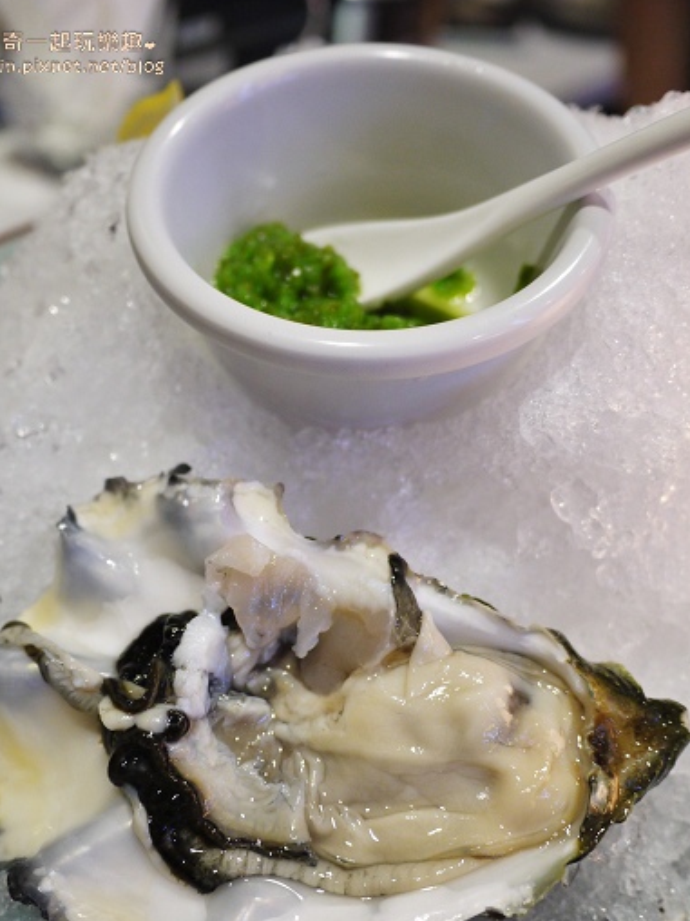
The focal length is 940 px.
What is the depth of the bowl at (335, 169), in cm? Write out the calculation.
Opposite edges: (128, 228), (610, 228)
True size ~ 8.9 cm
Size in the image = 610 - 128 = 482 px
Distance = focal length * true size / size in the image = 940 * 8.9 / 482 = 17.4 cm
